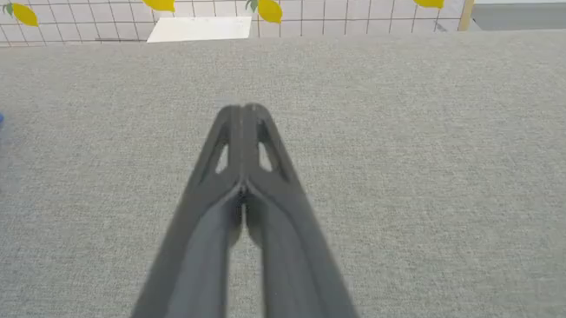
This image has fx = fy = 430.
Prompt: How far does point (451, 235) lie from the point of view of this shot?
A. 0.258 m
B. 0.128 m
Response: A

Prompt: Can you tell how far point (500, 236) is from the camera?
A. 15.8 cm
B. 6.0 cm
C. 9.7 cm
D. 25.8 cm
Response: D

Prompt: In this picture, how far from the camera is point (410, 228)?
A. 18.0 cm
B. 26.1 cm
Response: B

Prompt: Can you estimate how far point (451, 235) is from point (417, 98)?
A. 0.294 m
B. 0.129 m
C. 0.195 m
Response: B

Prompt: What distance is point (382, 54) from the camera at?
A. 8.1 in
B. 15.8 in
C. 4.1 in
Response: B

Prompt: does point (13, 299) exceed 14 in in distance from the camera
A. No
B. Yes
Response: A

